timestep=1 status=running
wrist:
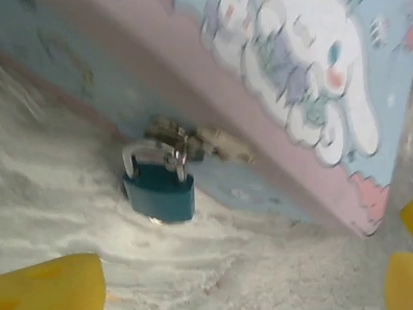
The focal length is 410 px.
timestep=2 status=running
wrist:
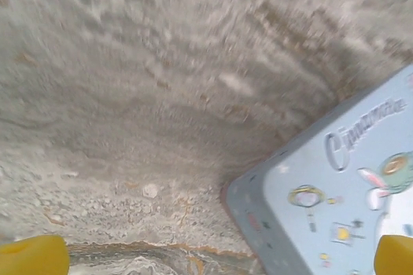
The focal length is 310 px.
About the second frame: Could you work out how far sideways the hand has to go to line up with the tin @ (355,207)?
3 in right, more or less.
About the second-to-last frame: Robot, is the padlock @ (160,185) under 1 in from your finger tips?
No.
